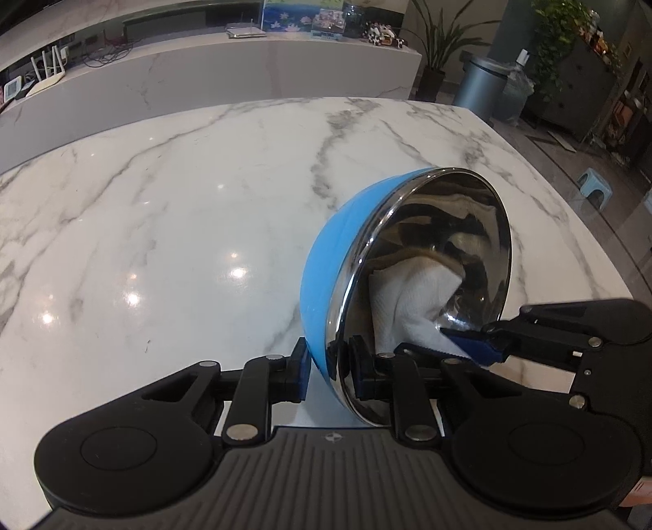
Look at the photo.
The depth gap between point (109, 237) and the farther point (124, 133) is 8.7 cm.
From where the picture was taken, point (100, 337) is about 15.9 cm away.
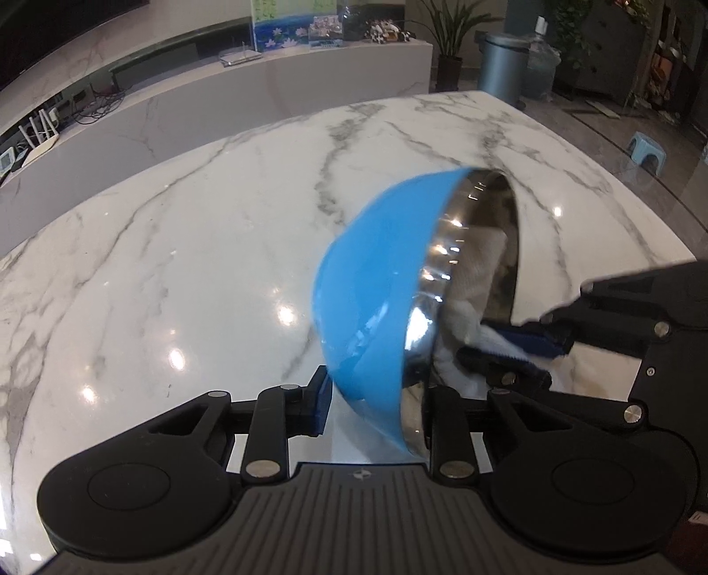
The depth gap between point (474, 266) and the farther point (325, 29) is 90.3 cm.
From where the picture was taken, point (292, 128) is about 38.1 cm away.
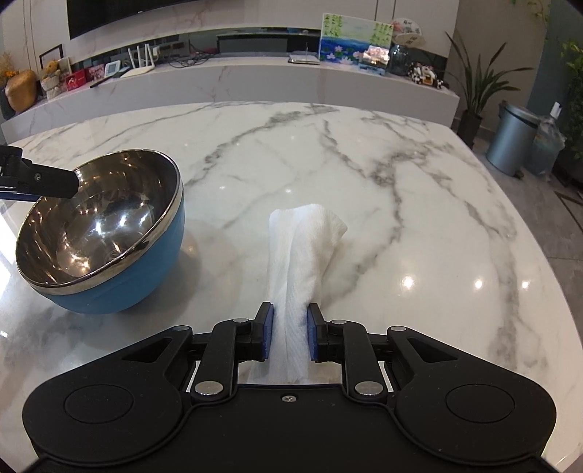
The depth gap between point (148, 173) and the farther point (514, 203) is 82.9 cm.
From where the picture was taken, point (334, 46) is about 117.9 cm away.
